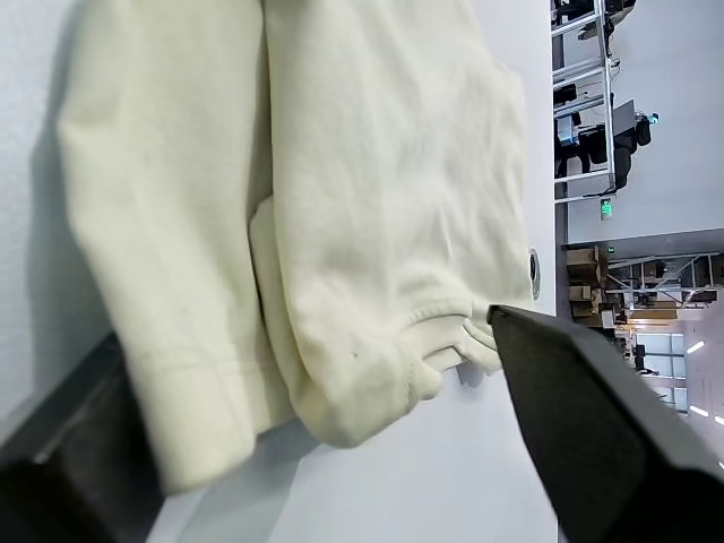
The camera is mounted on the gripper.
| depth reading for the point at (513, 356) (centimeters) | 8.6 |
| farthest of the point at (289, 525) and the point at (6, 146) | point at (289, 525) |
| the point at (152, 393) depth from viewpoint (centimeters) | 5.7 |
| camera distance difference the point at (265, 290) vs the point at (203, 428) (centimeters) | 2.1 |
